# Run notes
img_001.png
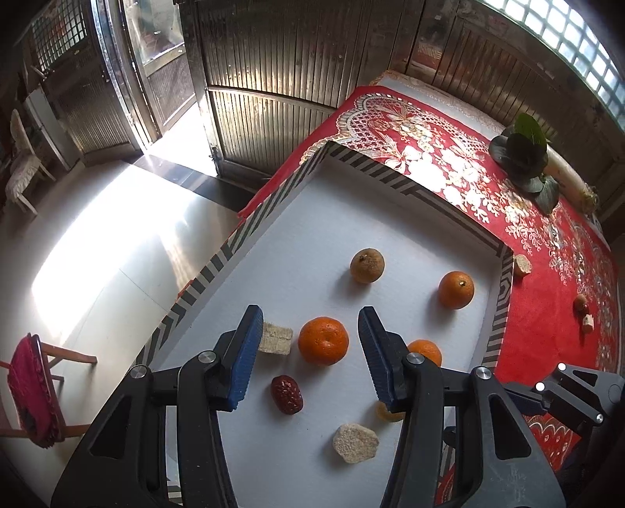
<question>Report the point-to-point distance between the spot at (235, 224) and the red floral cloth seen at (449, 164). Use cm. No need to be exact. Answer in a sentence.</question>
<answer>The distance of the spot at (235, 224) from the red floral cloth seen at (449, 164) is about 104 cm.</answer>
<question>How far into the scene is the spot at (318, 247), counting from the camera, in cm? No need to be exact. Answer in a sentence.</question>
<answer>From the viewpoint of this photo, the spot at (318, 247) is 20 cm away.</answer>
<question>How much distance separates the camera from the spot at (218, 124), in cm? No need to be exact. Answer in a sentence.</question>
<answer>The range from the camera to the spot at (218, 124) is 95 cm.</answer>
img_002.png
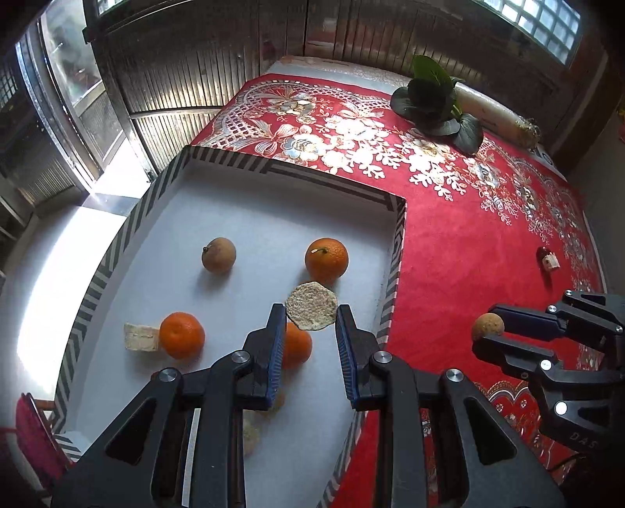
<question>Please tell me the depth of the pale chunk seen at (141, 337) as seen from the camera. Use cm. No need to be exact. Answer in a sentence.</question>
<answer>Relative to the camera, the pale chunk seen at (141, 337) sits at a depth of 13 cm.</answer>
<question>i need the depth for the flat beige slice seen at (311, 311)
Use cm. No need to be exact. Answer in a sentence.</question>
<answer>The camera is separated from the flat beige slice seen at (311, 311) by 12 cm.</answer>
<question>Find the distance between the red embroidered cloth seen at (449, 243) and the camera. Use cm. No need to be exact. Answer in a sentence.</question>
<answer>The range from the camera to the red embroidered cloth seen at (449, 243) is 22 cm.</answer>
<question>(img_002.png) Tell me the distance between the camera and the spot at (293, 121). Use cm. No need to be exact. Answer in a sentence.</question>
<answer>The camera is separated from the spot at (293, 121) by 28 cm.</answer>
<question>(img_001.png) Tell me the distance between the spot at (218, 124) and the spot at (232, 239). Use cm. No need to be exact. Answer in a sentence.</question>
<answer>The real-world distance between the spot at (218, 124) and the spot at (232, 239) is approximately 106 cm.</answer>
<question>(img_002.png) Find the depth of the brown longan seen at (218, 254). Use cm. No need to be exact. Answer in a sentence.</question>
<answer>The range from the camera to the brown longan seen at (218, 254) is 17 cm.</answer>
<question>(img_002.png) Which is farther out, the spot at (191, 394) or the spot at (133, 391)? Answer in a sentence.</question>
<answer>Checking the spot at (191, 394) against the spot at (133, 391), the farther from the camera turns out to be the spot at (133, 391).</answer>
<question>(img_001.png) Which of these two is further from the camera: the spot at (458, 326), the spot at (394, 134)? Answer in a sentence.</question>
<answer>Ranking the spot at (458, 326) and the spot at (394, 134) by depth, the farther comes out as the spot at (394, 134).</answer>
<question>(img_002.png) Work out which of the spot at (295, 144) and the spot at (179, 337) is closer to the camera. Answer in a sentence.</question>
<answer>In the comparison between the spot at (295, 144) and the spot at (179, 337), the closer to the camera is the spot at (179, 337).</answer>
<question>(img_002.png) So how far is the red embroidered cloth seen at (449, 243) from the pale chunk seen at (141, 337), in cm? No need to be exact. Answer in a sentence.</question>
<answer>The red embroidered cloth seen at (449, 243) and the pale chunk seen at (141, 337) are 28 cm apart.</answer>
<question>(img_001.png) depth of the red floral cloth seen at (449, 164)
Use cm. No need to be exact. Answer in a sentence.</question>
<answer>The red floral cloth seen at (449, 164) appears at a camera distance of 28 cm.</answer>
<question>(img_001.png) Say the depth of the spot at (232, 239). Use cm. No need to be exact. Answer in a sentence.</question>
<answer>The distance from the camera to the spot at (232, 239) is 16 cm.</answer>
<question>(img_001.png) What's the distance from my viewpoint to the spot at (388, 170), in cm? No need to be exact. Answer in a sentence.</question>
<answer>The z-distance from the camera to the spot at (388, 170) is 21 cm.</answer>
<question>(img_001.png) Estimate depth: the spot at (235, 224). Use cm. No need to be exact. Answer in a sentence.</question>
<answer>The camera is separated from the spot at (235, 224) by 115 cm.</answer>
